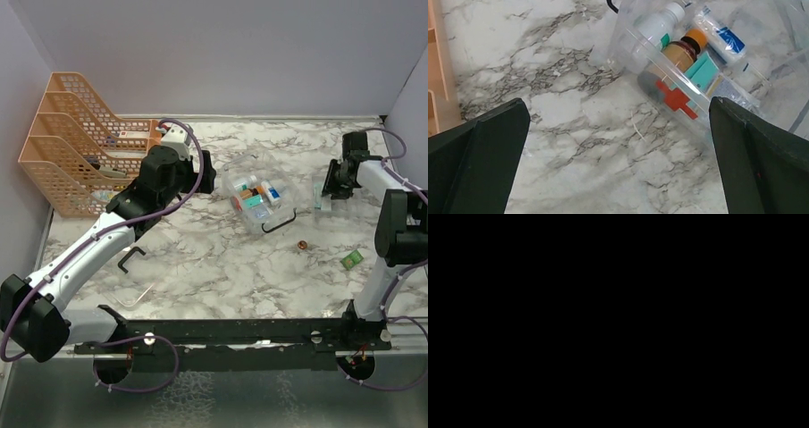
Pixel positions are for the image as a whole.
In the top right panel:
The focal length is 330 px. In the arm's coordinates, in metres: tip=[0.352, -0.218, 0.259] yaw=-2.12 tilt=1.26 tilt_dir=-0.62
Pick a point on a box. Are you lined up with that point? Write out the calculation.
Box: at (677, 99)
Where the gripper would land if it went straight down: (580, 157)
Offset right in the picture ~ 0.094 m
Offset up in the picture ~ 0.053 m
Picture right, in the arm's axes = (cos(yaw), sin(yaw)) = (cos(-2.12), sin(-2.12)) = (-0.522, -0.853)
Picture up, in the arm's axes = (-sin(yaw), cos(yaw)) = (0.853, -0.522)
Move = offset right * picture right + offset up * picture up = 0.094 * (-0.522, -0.853) + 0.053 * (0.853, -0.522) = (-0.004, -0.108) m
New position = tip + move = (0.352, -0.218) + (-0.004, -0.108) = (0.348, -0.326) m
Distance to move = sqrt((-0.004)**2 + (-0.108)**2) = 0.108 m
Lined up (within 0.02 m)? 0.108 >= 0.02, so no
